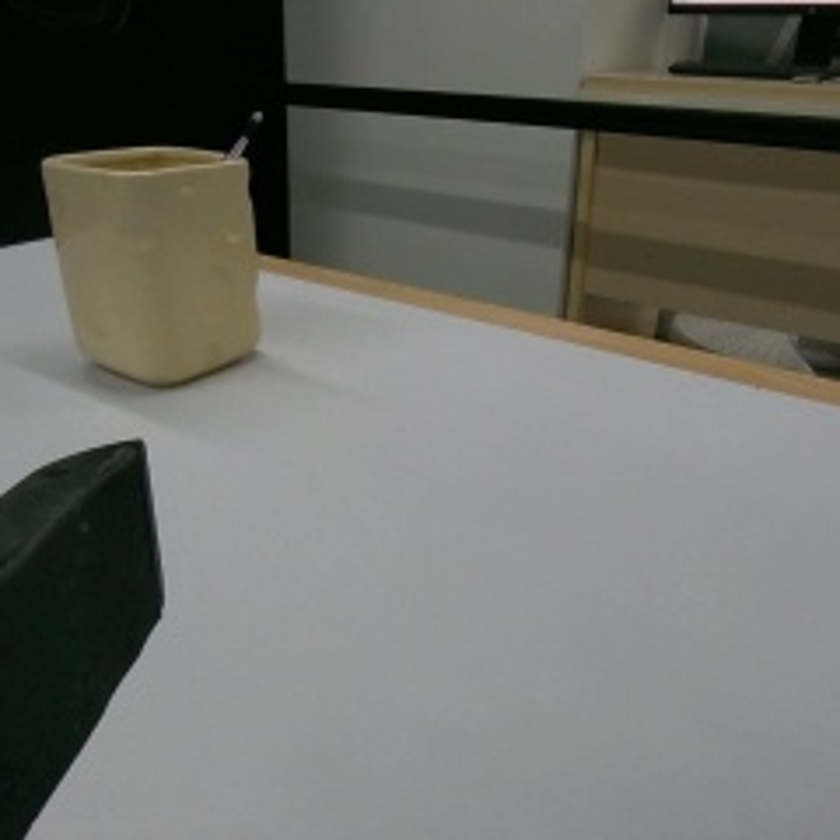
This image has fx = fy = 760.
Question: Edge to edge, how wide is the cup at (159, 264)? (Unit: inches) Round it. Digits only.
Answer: 4

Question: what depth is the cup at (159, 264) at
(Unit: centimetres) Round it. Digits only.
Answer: 36

